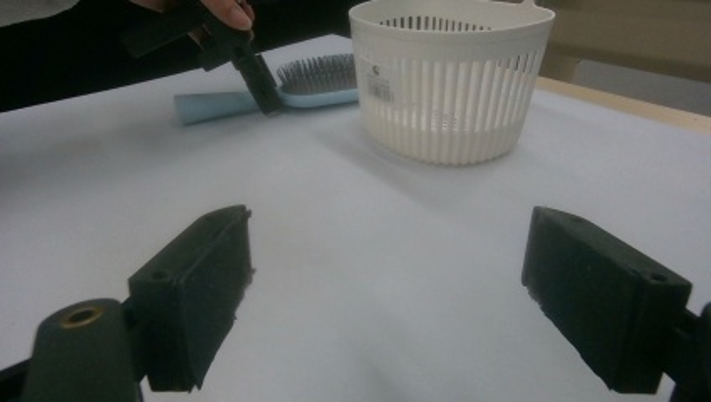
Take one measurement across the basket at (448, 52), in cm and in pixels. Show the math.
Physical span ≈ 13.3 cm
Edges: (358, 82), (534, 82)
Apparent span = 534 - 358 = 176 px
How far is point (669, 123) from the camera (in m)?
0.34
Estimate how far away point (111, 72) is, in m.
0.51
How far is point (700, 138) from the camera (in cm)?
30.9
